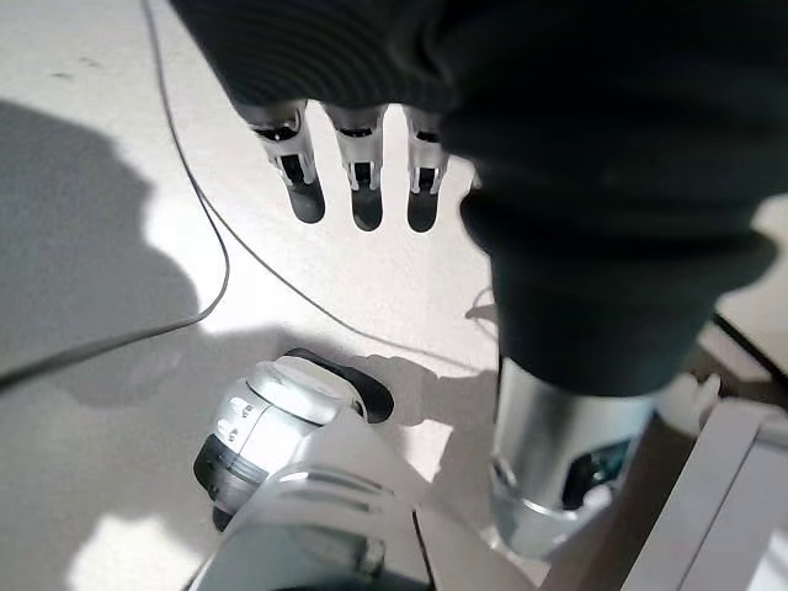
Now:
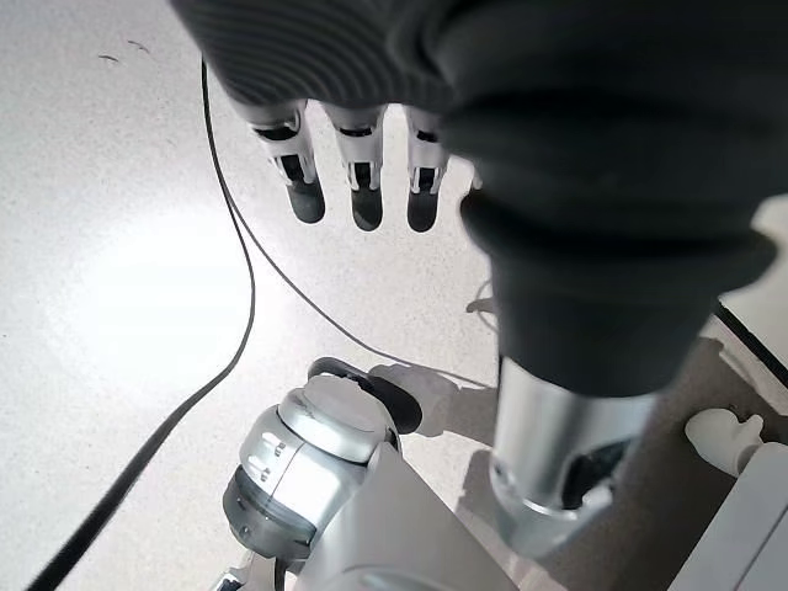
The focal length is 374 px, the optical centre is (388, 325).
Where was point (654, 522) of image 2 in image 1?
[628, 488]
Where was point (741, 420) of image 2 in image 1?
[701, 380]
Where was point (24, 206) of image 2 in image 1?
out of view
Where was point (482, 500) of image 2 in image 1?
[460, 478]
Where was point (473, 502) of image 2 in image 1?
[452, 483]
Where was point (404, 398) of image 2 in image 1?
[378, 387]
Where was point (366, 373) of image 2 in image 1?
[338, 366]
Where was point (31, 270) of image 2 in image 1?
out of view
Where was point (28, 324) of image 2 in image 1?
out of view
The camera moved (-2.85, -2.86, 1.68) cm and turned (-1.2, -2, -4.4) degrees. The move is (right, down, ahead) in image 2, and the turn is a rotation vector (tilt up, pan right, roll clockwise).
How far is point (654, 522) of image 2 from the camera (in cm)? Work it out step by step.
Same point in image 1: (628, 488)
Lens distortion: small
Corrected for the turn = (628, 488) rotated by (1.2, 2, 4.4) degrees = (631, 501)
Disparity in x = 631 - 654 = -23 px
Pixels from centre = 631 - 388 = 243 px
Depth = (focal length * move right - pixels from centre * move ahead) / disparity = (374 * (-2.85) - 243 * 1.68) / (-23) = (-1065.9 - 408.24) / (-23) = -1474.14 / (-23) = 64.1 cm
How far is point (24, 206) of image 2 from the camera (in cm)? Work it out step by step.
Same point in image 1: out of view, so can't triangulate
Estimated depth ≈ 55.3 cm
